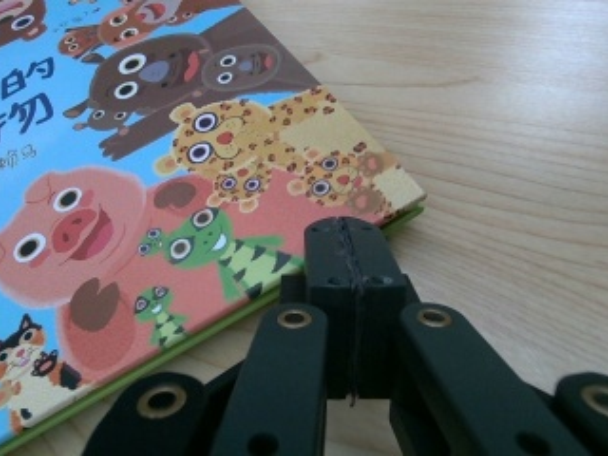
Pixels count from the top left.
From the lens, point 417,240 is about 12.4 centimeters away.
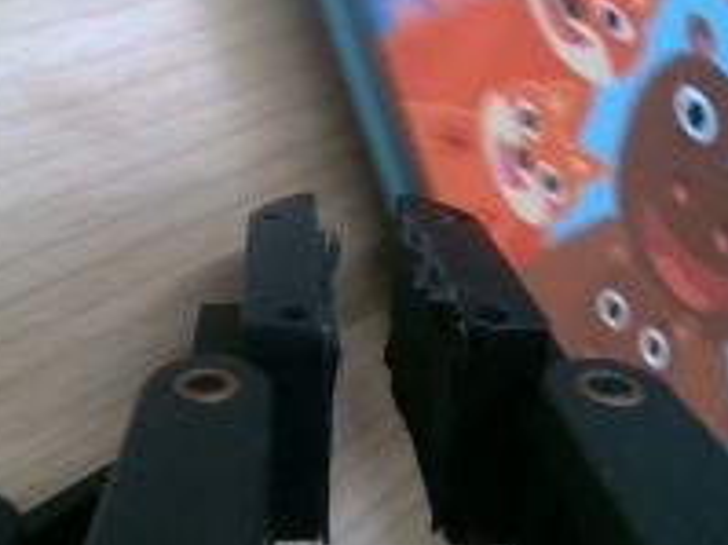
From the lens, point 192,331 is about 10.3 centimeters away.
